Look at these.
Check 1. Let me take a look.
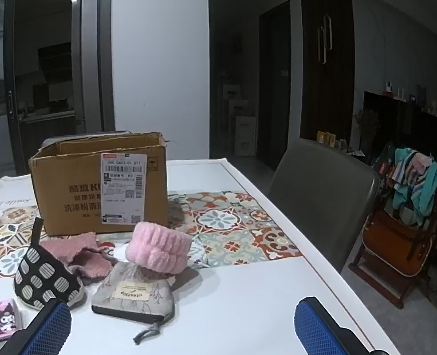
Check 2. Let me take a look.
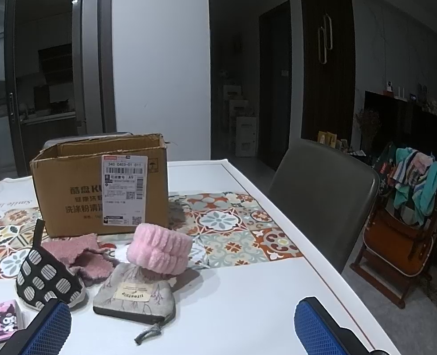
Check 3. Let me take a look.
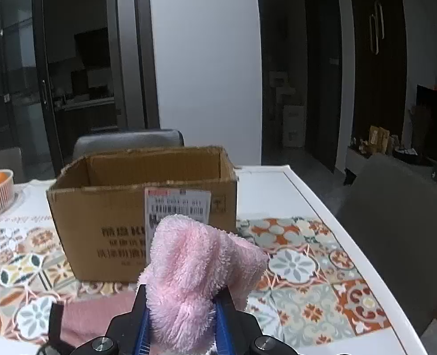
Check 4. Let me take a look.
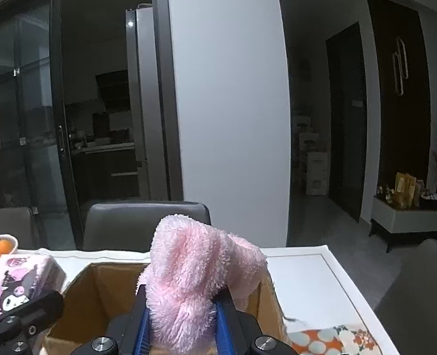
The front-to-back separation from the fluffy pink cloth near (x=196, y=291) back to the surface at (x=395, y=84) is 73.1 inches.
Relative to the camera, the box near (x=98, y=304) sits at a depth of 12.5 inches.
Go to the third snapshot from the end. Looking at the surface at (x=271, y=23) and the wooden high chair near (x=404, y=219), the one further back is the surface at (x=271, y=23).
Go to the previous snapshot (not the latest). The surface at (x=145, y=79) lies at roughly 56.1 inches from the camera.
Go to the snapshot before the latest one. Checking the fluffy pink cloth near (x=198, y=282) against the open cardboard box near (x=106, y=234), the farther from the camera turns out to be the open cardboard box.
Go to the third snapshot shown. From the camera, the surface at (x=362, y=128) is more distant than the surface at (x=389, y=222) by 75.1 inches.
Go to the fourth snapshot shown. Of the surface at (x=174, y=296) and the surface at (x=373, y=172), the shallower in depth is the surface at (x=174, y=296).
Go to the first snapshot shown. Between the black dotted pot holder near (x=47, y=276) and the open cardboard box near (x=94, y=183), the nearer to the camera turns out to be the black dotted pot holder.
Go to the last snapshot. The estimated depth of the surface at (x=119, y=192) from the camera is 132.8 inches.
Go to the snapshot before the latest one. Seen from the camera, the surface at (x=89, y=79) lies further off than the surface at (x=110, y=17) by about 73.5 inches.
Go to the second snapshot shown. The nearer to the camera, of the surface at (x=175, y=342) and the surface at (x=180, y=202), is the surface at (x=175, y=342).
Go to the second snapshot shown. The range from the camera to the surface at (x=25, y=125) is 117.8 inches.
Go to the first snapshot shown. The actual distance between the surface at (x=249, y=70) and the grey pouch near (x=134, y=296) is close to 153.5 inches.
